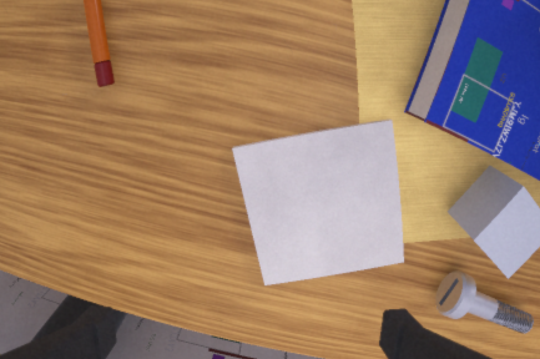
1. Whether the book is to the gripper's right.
Yes.
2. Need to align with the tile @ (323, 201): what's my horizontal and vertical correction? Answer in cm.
4.3 right and 3.3 up
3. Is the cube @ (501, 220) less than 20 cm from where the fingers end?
Yes.
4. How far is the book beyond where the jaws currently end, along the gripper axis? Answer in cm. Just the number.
3.9
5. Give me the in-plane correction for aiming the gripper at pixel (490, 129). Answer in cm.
12.0 right and 7.6 up
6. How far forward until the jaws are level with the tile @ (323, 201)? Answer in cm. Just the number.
9.6
